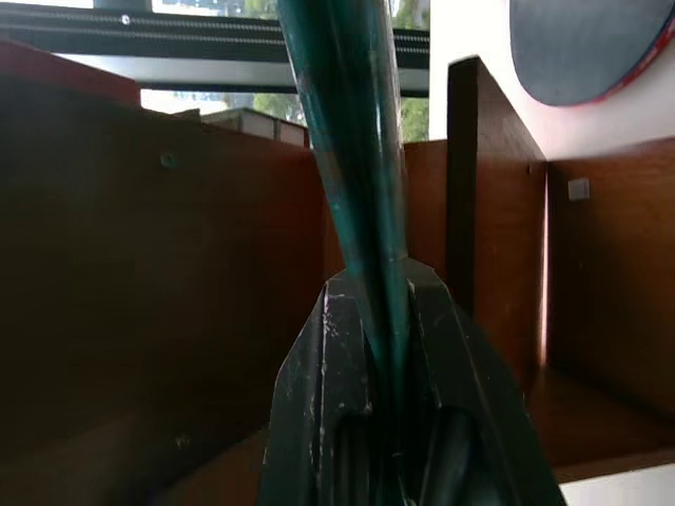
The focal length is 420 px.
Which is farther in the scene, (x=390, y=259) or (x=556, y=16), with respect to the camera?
(x=556, y=16)

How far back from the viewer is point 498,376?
61 millimetres

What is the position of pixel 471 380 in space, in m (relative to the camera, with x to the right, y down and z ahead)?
(0.020, 0.018, 0.060)

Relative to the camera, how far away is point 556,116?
33.1 centimetres

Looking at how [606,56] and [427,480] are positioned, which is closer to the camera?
[427,480]

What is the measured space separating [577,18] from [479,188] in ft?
0.782

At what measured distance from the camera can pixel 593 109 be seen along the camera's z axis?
0.295 meters

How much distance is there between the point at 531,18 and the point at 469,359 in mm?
386

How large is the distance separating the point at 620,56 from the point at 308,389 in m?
0.309

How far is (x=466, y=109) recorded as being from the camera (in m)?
0.144

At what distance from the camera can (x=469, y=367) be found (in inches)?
2.42

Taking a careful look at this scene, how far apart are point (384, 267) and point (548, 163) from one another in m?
0.324

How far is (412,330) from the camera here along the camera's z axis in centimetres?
6.9

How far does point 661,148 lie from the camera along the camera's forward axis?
23.8 centimetres

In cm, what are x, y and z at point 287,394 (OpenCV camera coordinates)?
(-0.7, 2.0, 6.0)

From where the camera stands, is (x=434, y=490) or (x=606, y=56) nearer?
(x=434, y=490)

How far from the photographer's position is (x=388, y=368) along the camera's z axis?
65mm

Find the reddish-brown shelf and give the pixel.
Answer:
[158, 265]
